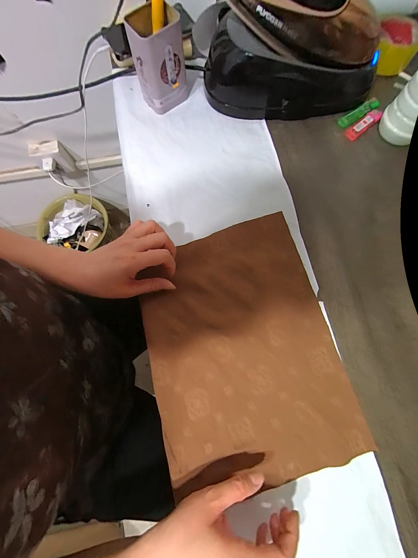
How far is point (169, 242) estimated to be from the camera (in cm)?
31.5

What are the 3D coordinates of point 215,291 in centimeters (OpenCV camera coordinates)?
(0.9, 1.9, 34.2)

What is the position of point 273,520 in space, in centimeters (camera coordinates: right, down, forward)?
(7.3, 27.6, 26.6)

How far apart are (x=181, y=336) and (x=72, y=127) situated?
0.664 m

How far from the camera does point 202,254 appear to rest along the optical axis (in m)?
0.359

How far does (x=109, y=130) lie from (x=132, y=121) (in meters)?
0.300

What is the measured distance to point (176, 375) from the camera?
1.027 ft

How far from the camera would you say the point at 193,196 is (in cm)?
38.2

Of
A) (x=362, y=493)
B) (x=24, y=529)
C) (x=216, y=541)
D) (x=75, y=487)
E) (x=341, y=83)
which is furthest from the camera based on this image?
(x=341, y=83)

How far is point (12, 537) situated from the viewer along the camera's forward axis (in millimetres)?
163

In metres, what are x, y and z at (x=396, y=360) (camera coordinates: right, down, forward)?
(0.263, 0.114, 0.325)

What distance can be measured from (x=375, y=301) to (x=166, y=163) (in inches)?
15.82

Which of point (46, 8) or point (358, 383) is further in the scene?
point (46, 8)

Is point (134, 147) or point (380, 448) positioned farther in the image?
point (134, 147)

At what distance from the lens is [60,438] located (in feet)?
0.730

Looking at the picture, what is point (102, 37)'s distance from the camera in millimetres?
402

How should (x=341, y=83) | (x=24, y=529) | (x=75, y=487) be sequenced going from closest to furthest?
(x=24, y=529), (x=75, y=487), (x=341, y=83)

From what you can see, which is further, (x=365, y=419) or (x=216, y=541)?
(x=365, y=419)

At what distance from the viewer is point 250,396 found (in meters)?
0.309

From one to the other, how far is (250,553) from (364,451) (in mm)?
184

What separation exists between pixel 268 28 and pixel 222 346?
17.78 inches

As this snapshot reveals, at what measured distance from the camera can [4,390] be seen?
0.186m

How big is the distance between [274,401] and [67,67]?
761mm
